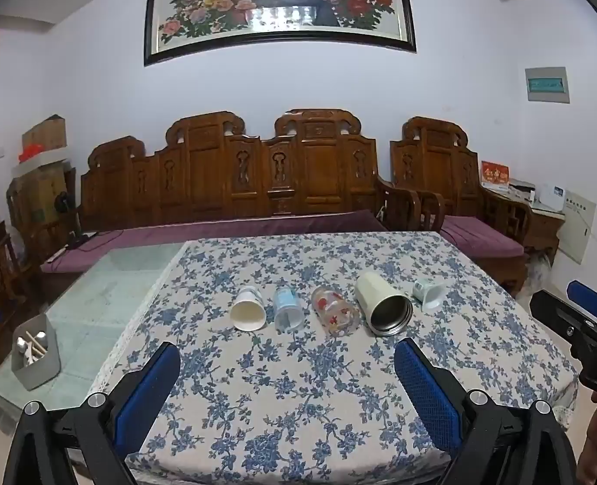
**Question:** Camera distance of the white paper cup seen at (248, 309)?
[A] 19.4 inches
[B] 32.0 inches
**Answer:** [A] 19.4 inches

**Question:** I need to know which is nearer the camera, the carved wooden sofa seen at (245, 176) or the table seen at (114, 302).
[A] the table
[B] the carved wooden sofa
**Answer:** [A] the table

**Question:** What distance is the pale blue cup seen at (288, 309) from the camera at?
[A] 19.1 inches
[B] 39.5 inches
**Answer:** [A] 19.1 inches

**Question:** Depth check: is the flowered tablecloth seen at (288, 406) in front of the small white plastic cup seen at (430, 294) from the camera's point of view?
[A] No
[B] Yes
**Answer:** [B] Yes

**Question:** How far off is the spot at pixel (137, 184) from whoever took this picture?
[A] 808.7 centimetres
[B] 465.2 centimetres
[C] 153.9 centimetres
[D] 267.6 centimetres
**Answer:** [C] 153.9 centimetres

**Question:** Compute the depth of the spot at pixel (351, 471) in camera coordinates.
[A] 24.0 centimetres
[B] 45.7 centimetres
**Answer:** [A] 24.0 centimetres

